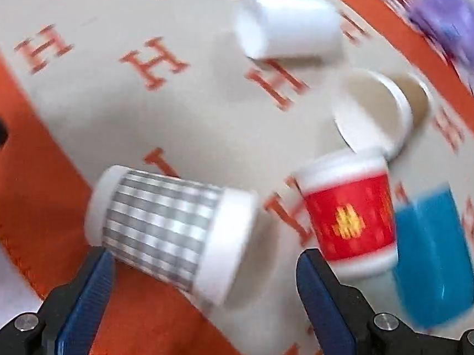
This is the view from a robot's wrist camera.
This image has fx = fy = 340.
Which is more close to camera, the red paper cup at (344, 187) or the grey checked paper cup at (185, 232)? The grey checked paper cup is the nearer one.
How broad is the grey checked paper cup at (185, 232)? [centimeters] Close to 5.8 centimeters.
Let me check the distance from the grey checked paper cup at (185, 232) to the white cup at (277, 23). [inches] ~8.0 inches
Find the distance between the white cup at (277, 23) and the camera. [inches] It's about 10.7 inches away.
